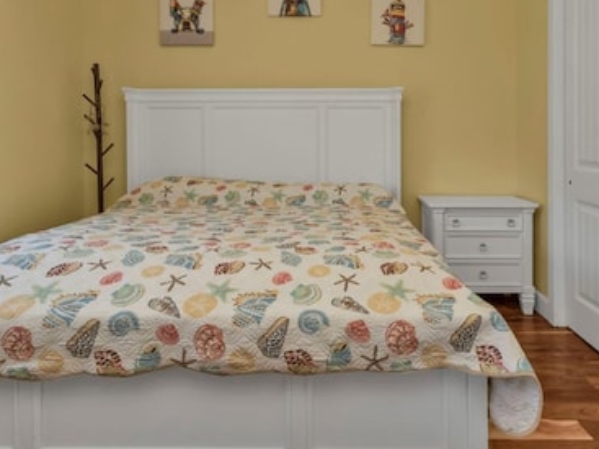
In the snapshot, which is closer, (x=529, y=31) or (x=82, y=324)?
(x=82, y=324)

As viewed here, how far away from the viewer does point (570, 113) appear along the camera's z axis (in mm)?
2901

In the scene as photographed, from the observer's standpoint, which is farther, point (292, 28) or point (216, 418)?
point (292, 28)

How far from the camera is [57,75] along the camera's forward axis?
126 inches

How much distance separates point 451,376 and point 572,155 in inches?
73.1

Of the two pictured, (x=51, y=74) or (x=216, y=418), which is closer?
(x=216, y=418)

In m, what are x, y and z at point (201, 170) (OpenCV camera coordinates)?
(-0.60, -0.33, 3.44)

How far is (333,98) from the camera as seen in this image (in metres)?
3.40

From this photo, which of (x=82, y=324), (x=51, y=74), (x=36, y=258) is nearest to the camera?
(x=82, y=324)

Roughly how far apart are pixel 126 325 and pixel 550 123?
97.6 inches

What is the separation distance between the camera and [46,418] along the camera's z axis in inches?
60.3

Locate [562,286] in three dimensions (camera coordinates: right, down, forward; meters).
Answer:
(1.37, 0.32, 3.07)

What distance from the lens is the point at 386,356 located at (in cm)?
147

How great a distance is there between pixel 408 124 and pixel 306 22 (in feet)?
2.99

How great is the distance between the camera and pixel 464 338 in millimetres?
1462

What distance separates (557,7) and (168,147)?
2289mm

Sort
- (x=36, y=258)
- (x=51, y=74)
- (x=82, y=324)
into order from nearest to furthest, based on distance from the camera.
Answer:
(x=82, y=324), (x=36, y=258), (x=51, y=74)

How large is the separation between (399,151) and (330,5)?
1004 millimetres

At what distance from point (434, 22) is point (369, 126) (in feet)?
2.61

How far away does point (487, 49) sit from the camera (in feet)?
11.6

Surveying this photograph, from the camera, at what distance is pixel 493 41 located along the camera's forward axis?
3.53 metres

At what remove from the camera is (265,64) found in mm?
3504

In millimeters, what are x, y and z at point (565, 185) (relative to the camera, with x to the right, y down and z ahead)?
(1368, -208, 2994)
